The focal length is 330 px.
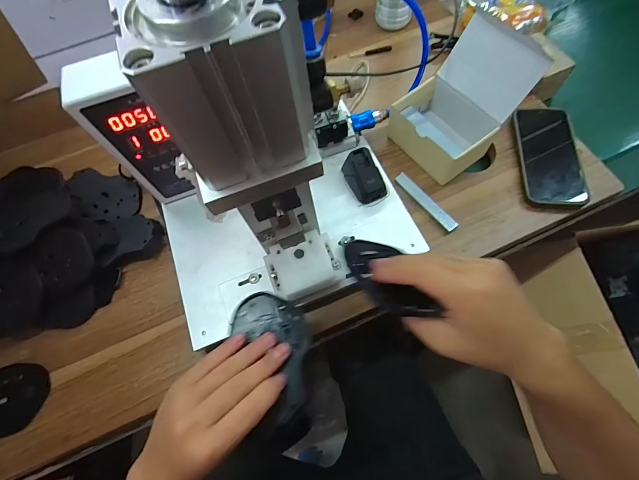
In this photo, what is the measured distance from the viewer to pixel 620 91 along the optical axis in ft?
2.52

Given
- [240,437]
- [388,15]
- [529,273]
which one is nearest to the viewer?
[240,437]

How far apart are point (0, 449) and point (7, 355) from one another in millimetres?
102

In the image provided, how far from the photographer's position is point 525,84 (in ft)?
1.26

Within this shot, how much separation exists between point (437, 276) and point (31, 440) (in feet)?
1.56

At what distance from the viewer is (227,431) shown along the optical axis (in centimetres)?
26.0

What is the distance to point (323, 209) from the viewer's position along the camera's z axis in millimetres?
450

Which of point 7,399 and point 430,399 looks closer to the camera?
point 7,399

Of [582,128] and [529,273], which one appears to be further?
[582,128]

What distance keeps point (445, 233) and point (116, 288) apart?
0.44m

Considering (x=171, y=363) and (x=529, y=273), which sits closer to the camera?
(x=171, y=363)

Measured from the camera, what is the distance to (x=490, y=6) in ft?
1.80

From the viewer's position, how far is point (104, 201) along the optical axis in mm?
492

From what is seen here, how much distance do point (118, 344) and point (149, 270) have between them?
0.10 meters

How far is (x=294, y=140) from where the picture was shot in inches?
6.94

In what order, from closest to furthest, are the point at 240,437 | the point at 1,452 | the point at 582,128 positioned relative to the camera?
the point at 240,437 < the point at 1,452 < the point at 582,128

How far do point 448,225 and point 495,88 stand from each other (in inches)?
7.21

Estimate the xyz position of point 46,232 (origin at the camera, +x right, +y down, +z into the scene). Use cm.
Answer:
(-33.6, -1.1, 42.6)

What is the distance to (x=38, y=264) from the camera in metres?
0.42

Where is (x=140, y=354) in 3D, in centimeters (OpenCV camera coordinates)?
(-21.7, 13.9, 42.0)

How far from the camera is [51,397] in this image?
40.6 cm

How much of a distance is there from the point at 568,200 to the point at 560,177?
0.04 meters

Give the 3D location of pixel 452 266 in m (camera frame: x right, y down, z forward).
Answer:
(0.103, 0.020, 0.251)
